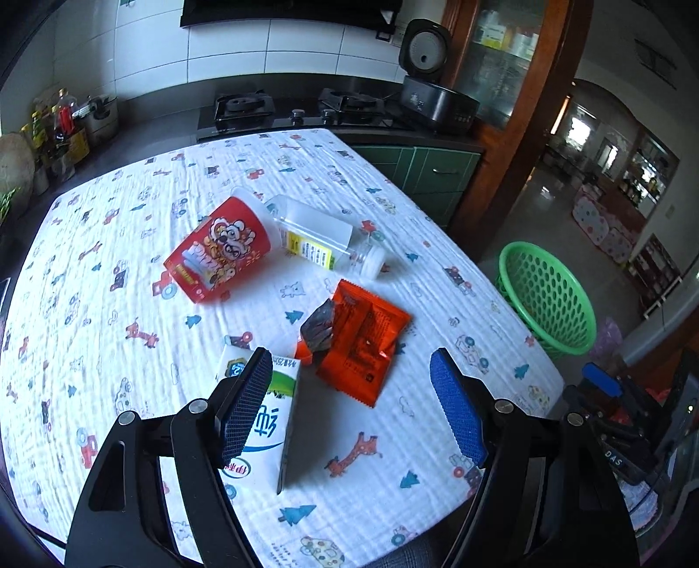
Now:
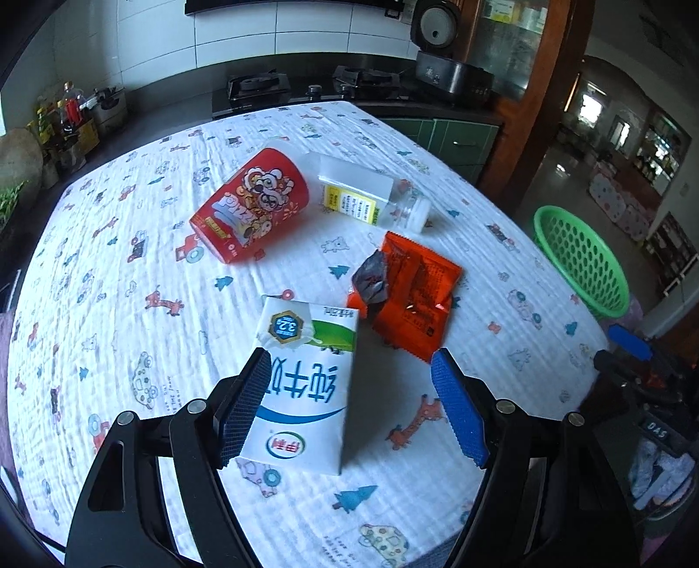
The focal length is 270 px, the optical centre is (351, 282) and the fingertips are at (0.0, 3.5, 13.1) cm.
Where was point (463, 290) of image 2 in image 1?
[409, 336]
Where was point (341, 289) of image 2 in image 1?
[294, 334]
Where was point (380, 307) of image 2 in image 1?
[324, 355]
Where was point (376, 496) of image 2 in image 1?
[315, 514]
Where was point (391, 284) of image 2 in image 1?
[336, 334]
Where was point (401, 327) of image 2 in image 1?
[342, 374]
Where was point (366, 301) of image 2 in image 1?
[313, 348]
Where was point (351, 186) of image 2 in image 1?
[311, 234]
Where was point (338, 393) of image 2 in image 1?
[278, 430]
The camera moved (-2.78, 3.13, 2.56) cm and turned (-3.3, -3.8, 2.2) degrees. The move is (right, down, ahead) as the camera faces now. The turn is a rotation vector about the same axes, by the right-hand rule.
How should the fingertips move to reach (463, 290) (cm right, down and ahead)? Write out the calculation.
Same point in image 1: (409, 336)
Lens distortion: too large to triangulate
Depth ~ 25.0 cm
Right of the camera ~ 11.0 cm
Down from the camera ~ 0.8 cm
From the fingertips = (right, down, depth) - fingertips = (11.0, 0.8, 25.0) - (0.0, 3.5, 13.1) = (11.0, -2.7, 11.9) cm
Would the fingertips close on that exact spot? no
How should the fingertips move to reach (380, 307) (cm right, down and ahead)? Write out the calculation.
Same point in image 1: (324, 355)
Lens distortion: small
Without the rotation = (324, 355) rotated by (3.3, 3.8, -2.2) degrees = (345, 339)
Parallax in x = 345 - 380 = -35 px
Pixels from centre = 345 - 351 = -6 px
Depth = (focal length * move right - pixels from centre * move ahead) / parallax = (270 * (-2.78) - (-6) * 2.56) / (-35) = (-750.6 - (-15.36)) / (-35) = -735.24 / (-35) = 21.0 cm
Right of the camera = (x - centre x) * depth / focal length = (380 - 351) * 21.0 / 270 = 2.3 cm
Down from the camera = (y - centre y) * depth / focal length = (307 - 282) * 21.0 / 270 = 1.9 cm
From the fingertips = (right, down, depth) - fingertips = (2.3, 1.9, 21.0) - (0.0, 3.5, 13.1) = (2.3, -1.6, 7.9) cm
Would the fingertips close on that exact spot? no
